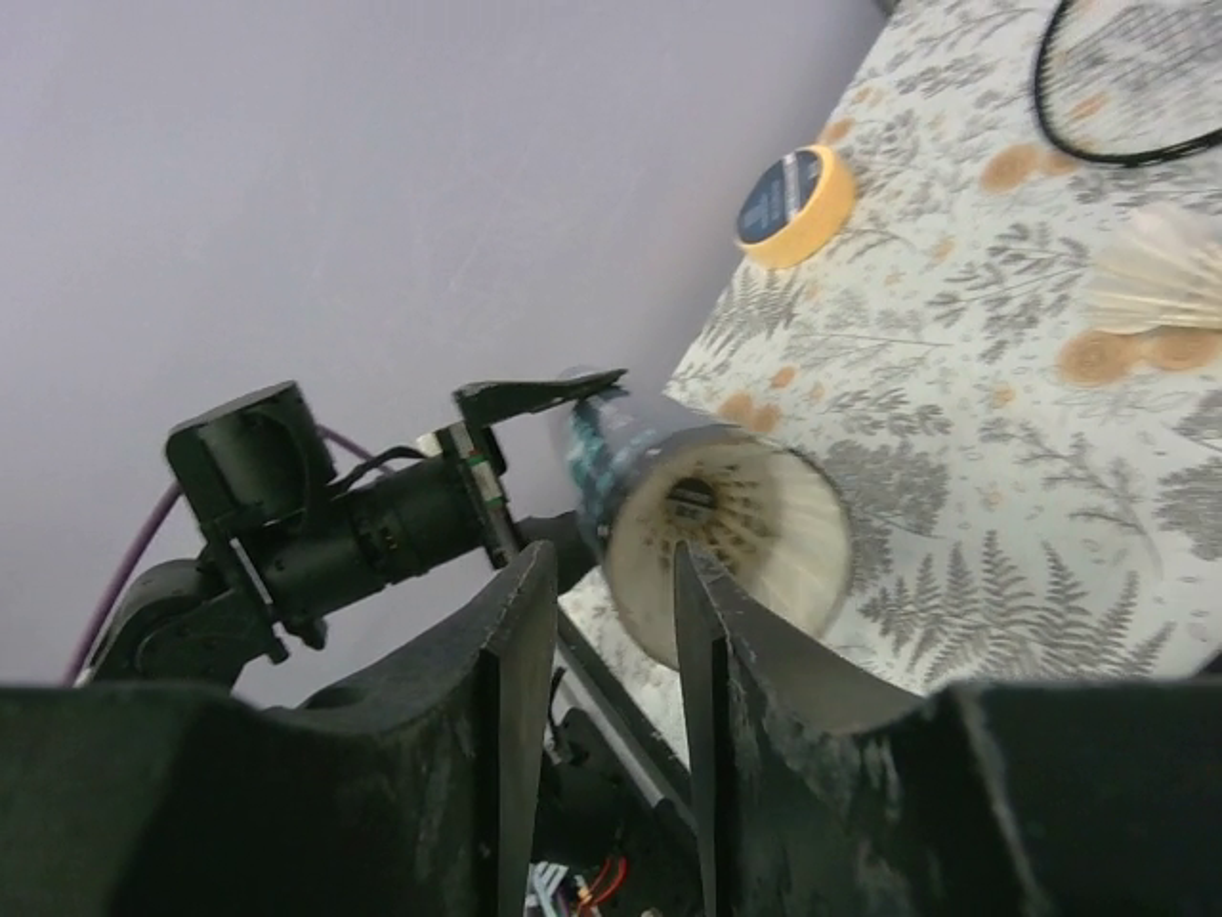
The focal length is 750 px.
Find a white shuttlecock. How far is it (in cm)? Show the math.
Pixel: (1156, 277)
Edges: (1153, 205), (1153, 327)
Size in the image = 327 - 205 = 122 px
Actual size ~ 5.7 cm
Distance = focal length * actual size / size in the image = 750 * 5.7 / 122 = 35.0 cm
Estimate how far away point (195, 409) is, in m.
0.618
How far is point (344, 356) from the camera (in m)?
0.655
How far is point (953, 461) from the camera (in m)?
0.440
